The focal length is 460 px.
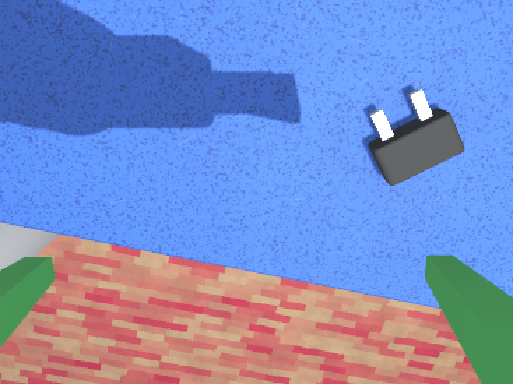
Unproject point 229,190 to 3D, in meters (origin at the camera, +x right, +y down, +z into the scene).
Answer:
(-0.015, -0.001, 0.265)

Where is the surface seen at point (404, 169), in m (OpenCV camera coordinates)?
(0.077, -0.012, 0.237)

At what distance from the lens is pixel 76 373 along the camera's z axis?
1.27 metres

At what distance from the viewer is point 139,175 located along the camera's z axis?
0.26 metres

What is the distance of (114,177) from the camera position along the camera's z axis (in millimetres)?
265

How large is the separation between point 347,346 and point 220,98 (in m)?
1.11

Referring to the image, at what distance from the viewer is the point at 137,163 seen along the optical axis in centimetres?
26.2

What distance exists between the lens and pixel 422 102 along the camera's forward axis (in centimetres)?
23.3

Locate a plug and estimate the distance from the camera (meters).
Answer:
[414,141], 0.232 meters

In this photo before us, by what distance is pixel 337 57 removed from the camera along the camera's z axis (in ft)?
0.79

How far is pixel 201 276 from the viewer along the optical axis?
116.4cm

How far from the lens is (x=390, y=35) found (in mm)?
235
